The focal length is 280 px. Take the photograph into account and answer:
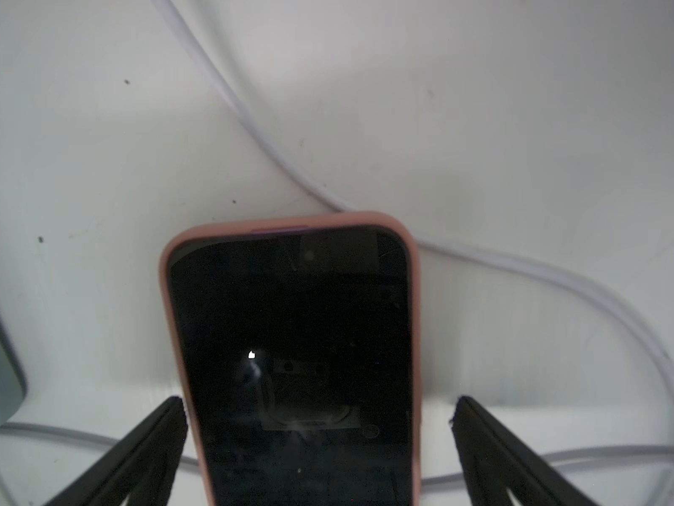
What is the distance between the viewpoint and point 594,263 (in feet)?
0.31

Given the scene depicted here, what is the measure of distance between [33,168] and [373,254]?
0.11 meters

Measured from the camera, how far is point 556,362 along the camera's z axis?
0.10 meters

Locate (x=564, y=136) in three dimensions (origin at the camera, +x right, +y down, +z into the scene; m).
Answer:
(0.066, -0.032, 0.087)

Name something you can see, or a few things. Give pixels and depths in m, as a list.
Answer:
- pink-cased phone (292, 342): 0.085 m

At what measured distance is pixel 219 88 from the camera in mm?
81

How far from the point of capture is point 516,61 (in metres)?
0.08

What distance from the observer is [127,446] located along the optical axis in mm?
68

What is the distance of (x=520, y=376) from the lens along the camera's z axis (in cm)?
10.4

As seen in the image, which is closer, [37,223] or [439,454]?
[37,223]

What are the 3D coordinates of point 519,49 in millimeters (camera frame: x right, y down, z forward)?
(50, -52, 81)

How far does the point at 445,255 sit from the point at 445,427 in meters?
0.06

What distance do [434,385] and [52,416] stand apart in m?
0.15

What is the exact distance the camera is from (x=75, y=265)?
94 mm

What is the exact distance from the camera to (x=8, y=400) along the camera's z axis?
3.83 inches

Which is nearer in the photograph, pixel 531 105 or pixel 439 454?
pixel 531 105

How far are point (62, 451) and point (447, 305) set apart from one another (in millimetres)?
163
